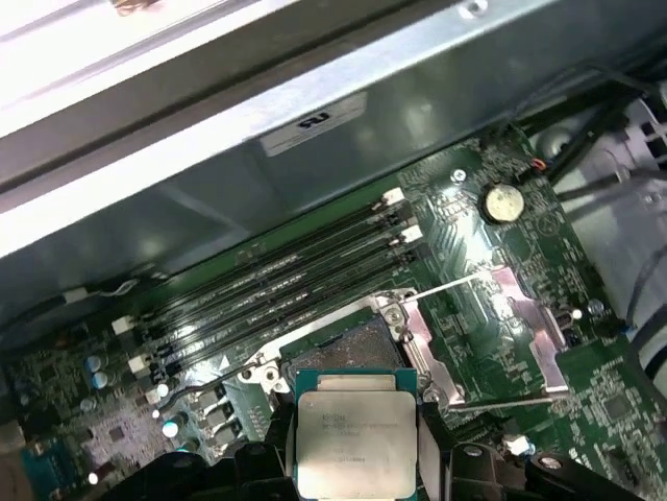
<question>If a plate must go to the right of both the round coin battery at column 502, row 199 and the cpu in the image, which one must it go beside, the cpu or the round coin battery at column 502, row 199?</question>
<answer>The round coin battery</answer>
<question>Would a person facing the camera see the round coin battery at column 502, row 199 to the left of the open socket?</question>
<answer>Yes</answer>
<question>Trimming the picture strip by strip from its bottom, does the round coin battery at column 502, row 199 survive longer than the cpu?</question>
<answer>Yes</answer>
